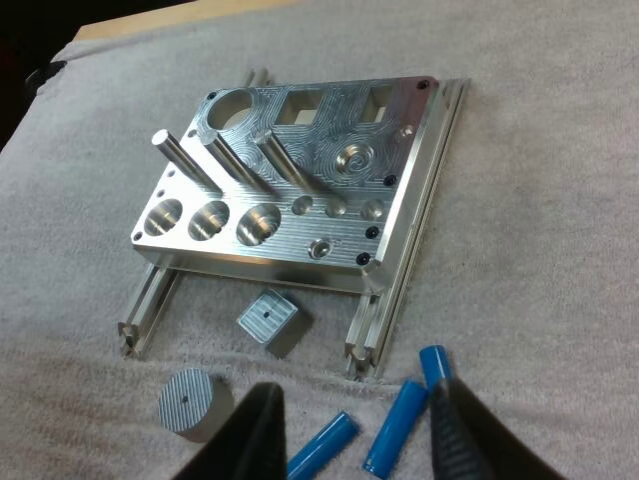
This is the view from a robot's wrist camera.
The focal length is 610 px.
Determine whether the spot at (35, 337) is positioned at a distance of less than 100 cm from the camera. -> yes
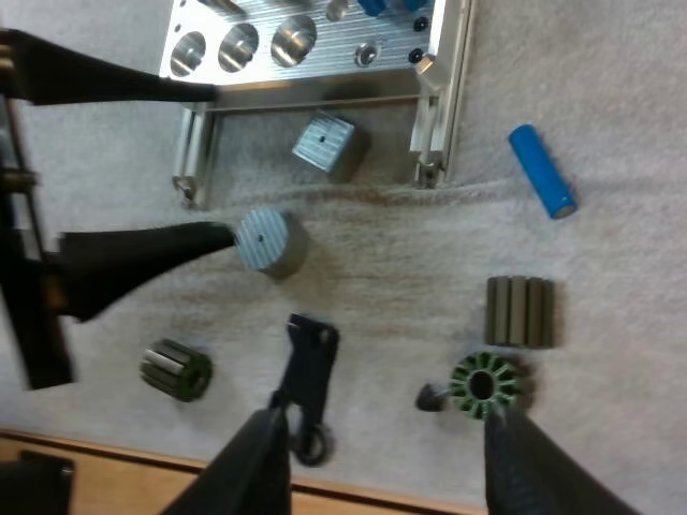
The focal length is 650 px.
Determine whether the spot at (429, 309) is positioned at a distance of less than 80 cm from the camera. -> yes
